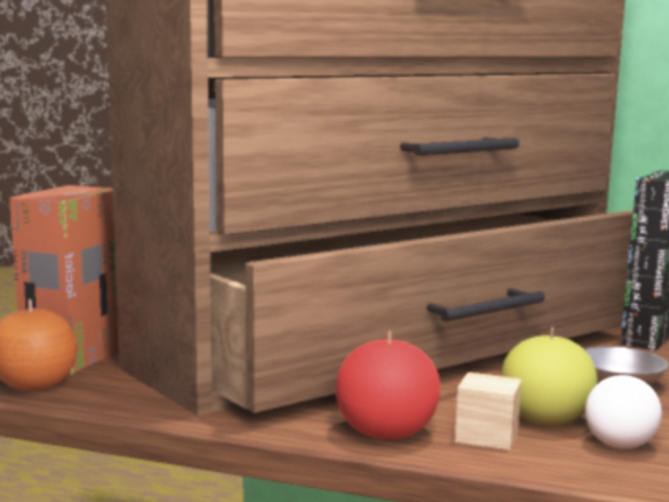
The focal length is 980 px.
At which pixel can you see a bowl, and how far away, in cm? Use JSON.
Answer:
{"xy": [627, 364], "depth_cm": 96.4}

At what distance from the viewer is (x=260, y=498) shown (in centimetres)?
164.6

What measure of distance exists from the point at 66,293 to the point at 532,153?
1.585 ft

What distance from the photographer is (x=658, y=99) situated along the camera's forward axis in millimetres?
1345

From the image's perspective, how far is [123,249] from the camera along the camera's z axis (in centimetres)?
91.1

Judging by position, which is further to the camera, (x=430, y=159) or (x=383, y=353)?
(x=430, y=159)

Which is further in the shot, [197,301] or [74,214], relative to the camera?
[74,214]

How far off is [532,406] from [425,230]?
1.100ft

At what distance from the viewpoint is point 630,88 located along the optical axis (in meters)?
1.353

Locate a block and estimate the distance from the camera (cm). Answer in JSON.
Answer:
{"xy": [488, 411], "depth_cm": 77.5}

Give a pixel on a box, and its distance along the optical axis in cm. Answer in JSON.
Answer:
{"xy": [657, 258], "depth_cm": 103.0}

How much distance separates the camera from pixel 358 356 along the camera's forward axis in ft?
2.548

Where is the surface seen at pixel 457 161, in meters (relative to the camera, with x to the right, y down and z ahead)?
(0.117, -0.085, 0.951)

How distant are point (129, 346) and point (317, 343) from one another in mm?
206

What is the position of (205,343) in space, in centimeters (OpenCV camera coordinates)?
(-10.9, 7.8, 82.4)

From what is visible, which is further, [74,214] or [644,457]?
[74,214]

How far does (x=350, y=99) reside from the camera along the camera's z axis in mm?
860

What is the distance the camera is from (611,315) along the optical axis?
1.069 metres

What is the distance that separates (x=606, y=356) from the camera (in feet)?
3.182

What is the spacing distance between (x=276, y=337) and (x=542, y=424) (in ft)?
0.761
